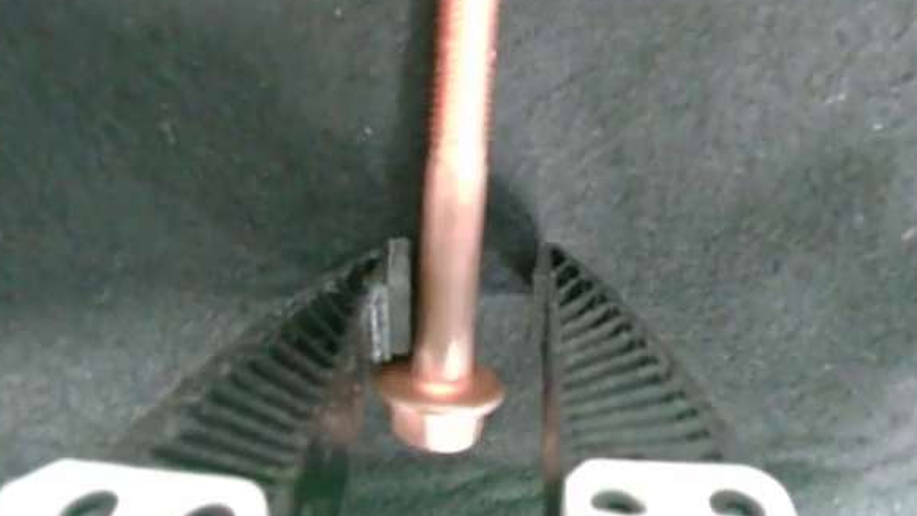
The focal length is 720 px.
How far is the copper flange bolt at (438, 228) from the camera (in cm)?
11.5
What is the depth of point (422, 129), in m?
0.12
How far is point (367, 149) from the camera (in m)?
0.12
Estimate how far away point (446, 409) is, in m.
0.11
